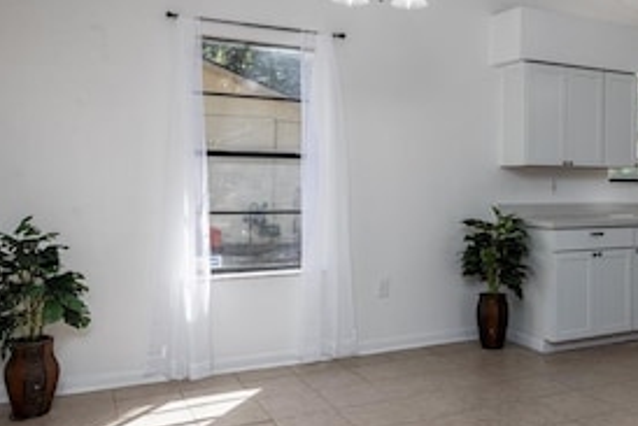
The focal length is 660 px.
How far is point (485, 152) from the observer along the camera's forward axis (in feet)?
16.5

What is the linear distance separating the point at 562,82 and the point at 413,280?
6.33 feet

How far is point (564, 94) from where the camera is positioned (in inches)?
193

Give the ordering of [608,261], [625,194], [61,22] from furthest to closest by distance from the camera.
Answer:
[625,194] → [608,261] → [61,22]

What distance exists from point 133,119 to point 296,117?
3.43 feet

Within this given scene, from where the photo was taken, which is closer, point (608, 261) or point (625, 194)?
point (608, 261)

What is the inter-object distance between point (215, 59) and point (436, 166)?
1.77 metres

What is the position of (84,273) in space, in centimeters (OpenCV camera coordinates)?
(-132, 33, 407)

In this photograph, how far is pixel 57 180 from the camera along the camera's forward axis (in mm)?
3989

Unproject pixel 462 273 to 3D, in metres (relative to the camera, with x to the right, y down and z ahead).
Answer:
(1.12, 0.45, 4.97)

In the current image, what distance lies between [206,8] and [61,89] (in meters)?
0.99

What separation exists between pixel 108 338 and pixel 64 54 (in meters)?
1.67

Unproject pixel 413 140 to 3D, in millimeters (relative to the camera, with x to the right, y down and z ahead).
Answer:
(720, -545, 4808)

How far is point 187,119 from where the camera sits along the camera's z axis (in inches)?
162

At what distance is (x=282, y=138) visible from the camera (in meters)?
4.52

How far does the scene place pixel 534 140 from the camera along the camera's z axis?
4844 mm

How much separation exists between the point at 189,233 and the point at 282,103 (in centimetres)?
108

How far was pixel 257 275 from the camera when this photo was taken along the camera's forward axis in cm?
448

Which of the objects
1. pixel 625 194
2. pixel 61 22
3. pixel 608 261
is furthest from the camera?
pixel 625 194

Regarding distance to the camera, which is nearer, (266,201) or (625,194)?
(266,201)

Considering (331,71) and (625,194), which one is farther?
(625,194)

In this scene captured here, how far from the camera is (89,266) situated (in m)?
4.08

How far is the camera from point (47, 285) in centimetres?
357
